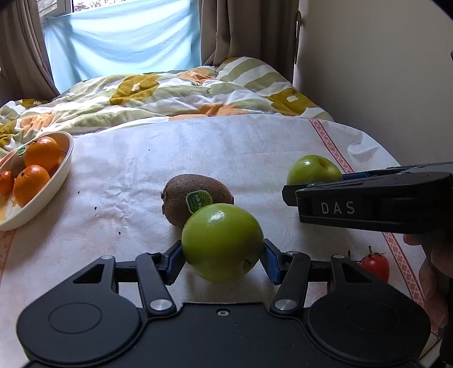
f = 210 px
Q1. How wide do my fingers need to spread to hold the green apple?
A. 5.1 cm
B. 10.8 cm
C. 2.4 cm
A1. A. 5.1 cm

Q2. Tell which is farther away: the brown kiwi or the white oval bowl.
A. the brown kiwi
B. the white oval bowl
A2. B. the white oval bowl

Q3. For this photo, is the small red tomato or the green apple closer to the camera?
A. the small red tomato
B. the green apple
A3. B. the green apple

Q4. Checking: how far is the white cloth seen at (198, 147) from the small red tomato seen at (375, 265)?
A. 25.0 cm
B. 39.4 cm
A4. A. 25.0 cm

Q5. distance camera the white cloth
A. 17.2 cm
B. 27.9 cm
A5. B. 27.9 cm

